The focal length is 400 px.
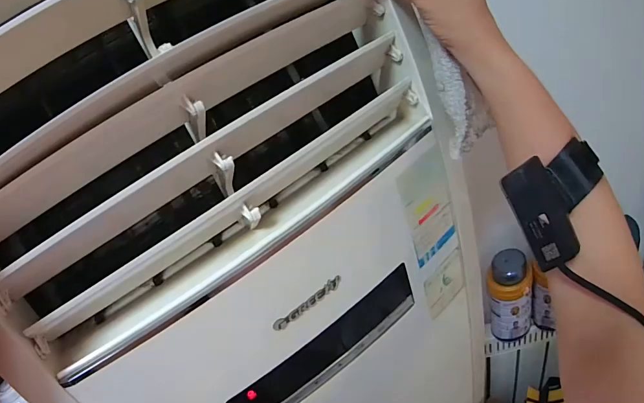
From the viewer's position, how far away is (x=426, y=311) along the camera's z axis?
0.43 metres

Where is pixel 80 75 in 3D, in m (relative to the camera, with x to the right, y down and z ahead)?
(-0.215, -0.117, 0.302)

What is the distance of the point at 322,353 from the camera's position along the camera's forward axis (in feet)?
1.15

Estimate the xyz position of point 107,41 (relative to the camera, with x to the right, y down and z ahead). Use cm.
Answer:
(-19.7, -15.4, 31.7)

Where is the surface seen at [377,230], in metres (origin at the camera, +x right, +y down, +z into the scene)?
(0.050, 0.025, 0.353)

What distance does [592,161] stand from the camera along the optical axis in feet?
0.80

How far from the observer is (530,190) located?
22.9 centimetres

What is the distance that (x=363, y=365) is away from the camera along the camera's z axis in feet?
1.28

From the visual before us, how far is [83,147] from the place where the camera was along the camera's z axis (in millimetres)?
222

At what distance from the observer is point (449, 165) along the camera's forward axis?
40.9cm

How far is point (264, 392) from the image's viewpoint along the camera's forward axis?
32.5 cm

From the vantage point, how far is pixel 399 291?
39.4 cm
